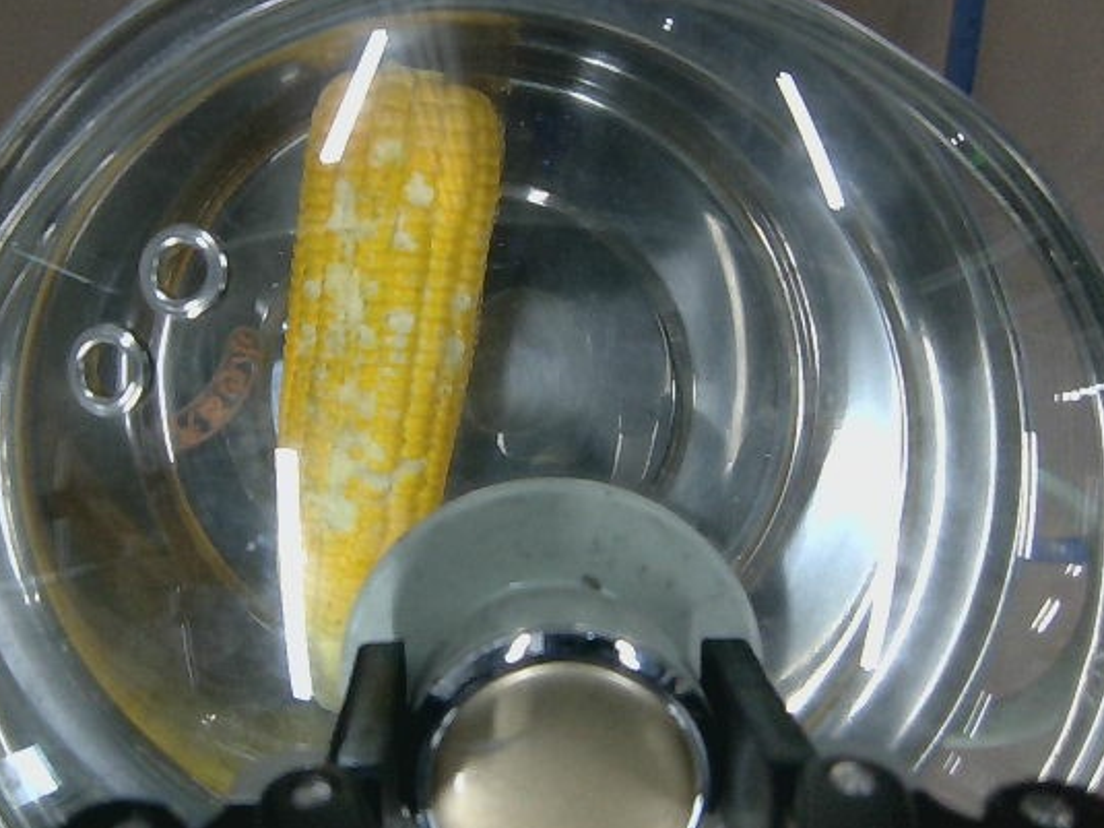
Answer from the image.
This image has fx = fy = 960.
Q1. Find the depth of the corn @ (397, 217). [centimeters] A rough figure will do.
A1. Looks like 23 centimeters.

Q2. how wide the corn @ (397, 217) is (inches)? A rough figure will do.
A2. 2 inches, roughly.

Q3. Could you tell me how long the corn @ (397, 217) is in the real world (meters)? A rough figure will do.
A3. Approximately 0.16 meters.

